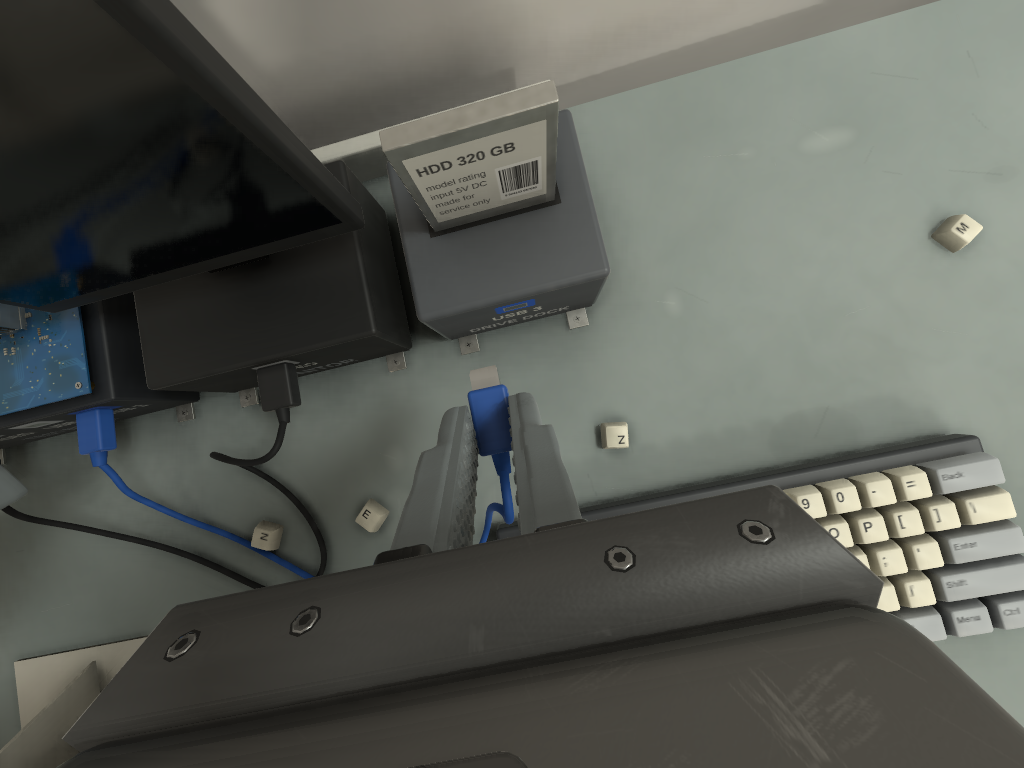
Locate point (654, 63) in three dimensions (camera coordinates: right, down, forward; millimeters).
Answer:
(119, -268, 300)

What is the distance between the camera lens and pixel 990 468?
200mm

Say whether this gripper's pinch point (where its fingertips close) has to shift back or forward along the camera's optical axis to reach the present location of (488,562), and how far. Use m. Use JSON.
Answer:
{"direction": "back", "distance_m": 0.092}

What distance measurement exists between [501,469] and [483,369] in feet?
0.140

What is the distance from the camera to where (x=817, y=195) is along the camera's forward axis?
0.245 meters

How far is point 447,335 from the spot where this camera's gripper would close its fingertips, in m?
0.114

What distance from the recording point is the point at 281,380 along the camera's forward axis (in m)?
0.221

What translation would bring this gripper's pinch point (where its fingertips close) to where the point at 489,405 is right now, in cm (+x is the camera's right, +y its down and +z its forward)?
(-0.1, -0.6, -0.2)

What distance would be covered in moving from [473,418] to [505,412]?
0.014 meters

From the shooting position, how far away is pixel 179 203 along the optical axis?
13.9 centimetres

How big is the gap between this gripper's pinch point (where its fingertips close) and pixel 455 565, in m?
0.093

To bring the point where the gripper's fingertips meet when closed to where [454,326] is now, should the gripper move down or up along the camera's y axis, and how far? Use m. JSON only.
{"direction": "up", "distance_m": 0.052}

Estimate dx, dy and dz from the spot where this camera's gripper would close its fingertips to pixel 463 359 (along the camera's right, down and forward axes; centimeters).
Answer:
(-2.7, -3.3, 11.1)

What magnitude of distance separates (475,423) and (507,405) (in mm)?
15

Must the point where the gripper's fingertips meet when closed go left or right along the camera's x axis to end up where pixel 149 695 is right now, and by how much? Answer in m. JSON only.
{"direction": "left", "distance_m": 0.044}

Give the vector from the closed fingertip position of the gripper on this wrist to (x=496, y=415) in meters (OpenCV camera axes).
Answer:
(0.002, -0.002, -0.003)

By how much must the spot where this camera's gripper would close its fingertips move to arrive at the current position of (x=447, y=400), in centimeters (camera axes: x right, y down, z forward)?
(-3.9, -0.3, 11.0)

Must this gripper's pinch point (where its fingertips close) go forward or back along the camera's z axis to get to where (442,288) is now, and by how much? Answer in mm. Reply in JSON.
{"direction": "forward", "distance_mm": 51}

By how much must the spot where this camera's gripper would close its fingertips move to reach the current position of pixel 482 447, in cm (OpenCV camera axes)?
(-0.4, 1.1, -0.4)

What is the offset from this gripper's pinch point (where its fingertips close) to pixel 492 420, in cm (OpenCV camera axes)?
(0.0, 0.0, -0.3)
